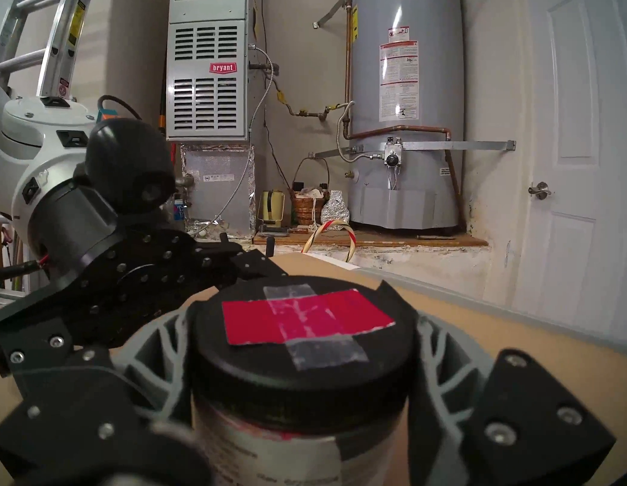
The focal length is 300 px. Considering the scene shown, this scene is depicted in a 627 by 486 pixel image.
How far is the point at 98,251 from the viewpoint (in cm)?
11.7

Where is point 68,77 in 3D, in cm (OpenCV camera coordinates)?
(-91.9, -61.6, 87.2)

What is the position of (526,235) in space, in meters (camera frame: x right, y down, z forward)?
(0.911, -0.026, 1.176)

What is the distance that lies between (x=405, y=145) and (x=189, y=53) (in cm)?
105.0

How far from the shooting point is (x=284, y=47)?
1769 millimetres

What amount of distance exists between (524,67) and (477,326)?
54.78 inches

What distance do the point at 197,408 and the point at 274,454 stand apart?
0.03 meters

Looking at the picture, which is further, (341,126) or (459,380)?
(341,126)

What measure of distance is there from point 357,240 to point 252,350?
1.29m

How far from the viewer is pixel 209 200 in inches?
55.43

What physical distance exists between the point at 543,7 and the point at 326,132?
1.31 m

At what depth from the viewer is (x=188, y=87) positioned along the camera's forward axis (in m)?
1.14

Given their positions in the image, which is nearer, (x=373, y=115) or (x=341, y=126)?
(x=373, y=115)

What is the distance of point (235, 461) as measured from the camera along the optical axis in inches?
3.15

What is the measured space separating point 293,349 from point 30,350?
69mm

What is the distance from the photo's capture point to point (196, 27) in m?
1.09

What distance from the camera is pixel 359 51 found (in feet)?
4.71

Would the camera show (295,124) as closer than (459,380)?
No

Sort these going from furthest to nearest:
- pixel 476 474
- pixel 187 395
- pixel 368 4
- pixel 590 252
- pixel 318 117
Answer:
pixel 318 117, pixel 368 4, pixel 590 252, pixel 187 395, pixel 476 474

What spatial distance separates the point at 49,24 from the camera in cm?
90.5

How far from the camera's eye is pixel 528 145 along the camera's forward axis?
1123mm

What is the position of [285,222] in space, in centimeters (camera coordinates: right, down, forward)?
(-15.3, -11.2, 157.9)

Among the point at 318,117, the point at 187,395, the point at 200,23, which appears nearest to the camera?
the point at 187,395
